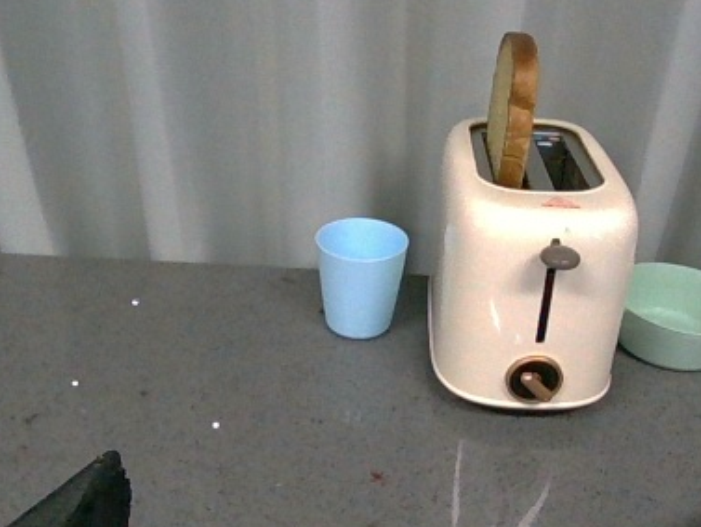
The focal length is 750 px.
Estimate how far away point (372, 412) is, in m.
0.560
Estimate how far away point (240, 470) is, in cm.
50.3
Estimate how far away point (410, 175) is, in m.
0.717
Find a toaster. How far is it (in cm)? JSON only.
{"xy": [529, 280], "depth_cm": 49.1}
